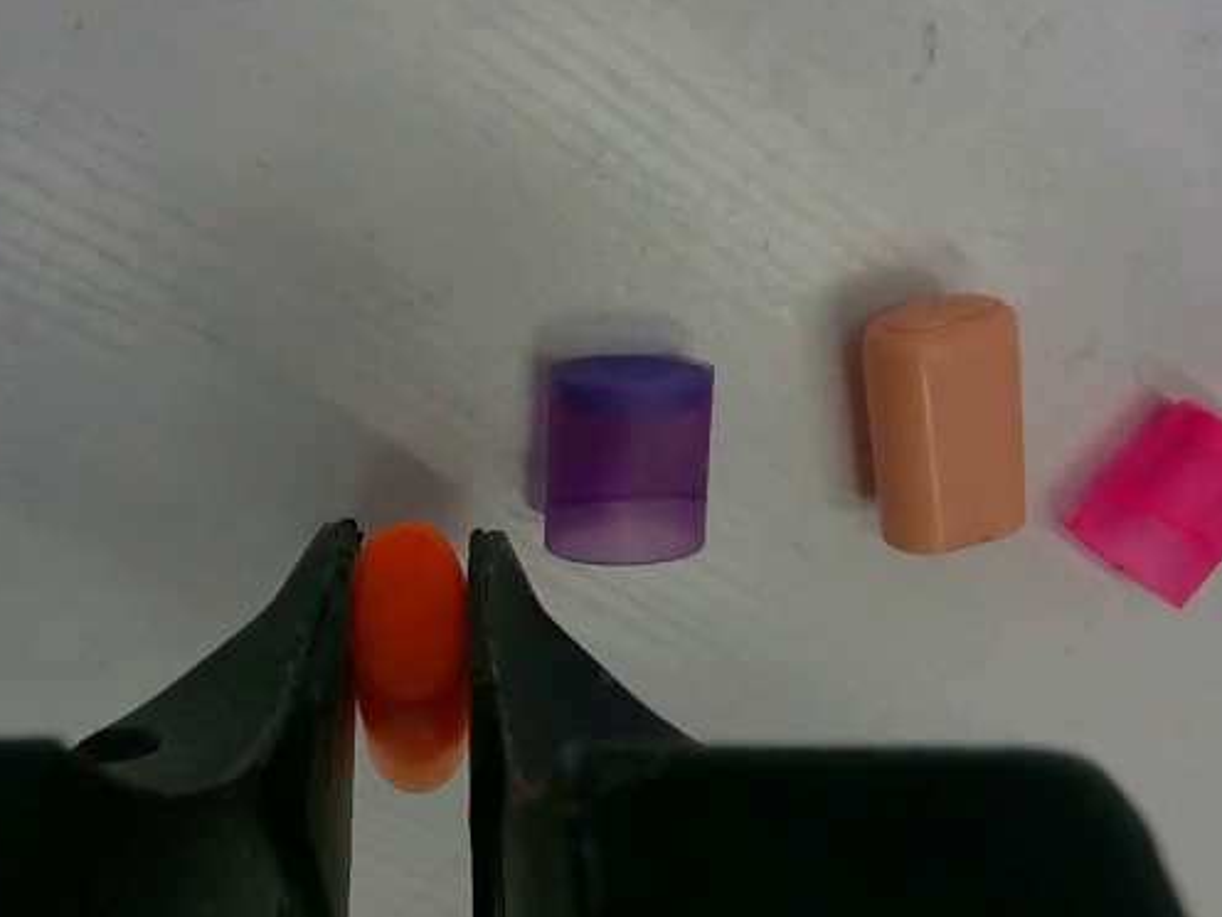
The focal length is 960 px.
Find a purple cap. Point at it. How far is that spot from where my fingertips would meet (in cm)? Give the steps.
Where the fingertips would meet: at (435, 551), depth: about 14.8 cm
Purple cap: at (629, 415), depth: about 14.5 cm
Ahead = object depth - fingertip depth = 14.5 - 14.8 = -0.3 cm
Right of the fingertips: about 2.9 cm
Down from the fingertips: about -2.1 cm
Straight-line distance = sqrt(ahead^2 + right^2 + down^2) = sqrt((-0.3)^2 + 2.9^2 + (-2.1)^2) = 3.6 cm
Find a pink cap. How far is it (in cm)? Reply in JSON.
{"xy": [1176, 496], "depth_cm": 16.4}
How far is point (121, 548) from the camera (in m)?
0.156
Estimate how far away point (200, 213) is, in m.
0.141
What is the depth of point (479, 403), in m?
0.156
